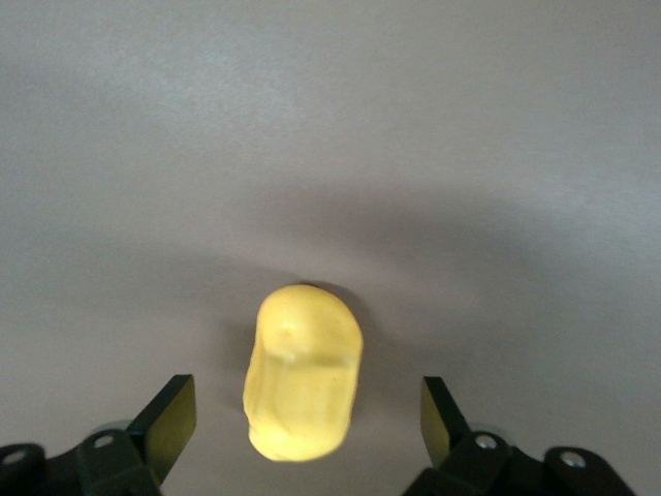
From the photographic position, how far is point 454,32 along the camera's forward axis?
18.1 cm

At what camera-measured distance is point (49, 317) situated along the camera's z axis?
22.4cm

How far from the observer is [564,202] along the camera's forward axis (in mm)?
196

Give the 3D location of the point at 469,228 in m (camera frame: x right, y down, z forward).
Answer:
(0.068, -0.012, 0.201)

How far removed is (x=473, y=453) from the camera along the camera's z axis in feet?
0.335

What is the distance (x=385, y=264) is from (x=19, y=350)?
216 millimetres

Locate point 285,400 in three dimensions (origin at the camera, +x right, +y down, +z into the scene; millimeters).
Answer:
(-21, 64, 172)

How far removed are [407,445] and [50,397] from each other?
21.3cm

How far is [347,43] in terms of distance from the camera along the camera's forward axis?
18.4 centimetres

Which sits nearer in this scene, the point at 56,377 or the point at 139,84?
the point at 139,84

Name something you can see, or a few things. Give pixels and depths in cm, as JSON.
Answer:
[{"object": "potato", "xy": [304, 383], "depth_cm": 17.0}]

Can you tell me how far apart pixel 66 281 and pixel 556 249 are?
10.26 inches

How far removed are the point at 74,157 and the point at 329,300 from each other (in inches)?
5.88

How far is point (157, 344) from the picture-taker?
22.4 centimetres

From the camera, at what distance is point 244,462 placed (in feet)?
0.784

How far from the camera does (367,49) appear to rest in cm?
18.4

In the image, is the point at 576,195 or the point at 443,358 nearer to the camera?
the point at 576,195

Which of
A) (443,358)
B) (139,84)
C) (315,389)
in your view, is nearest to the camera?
(315,389)
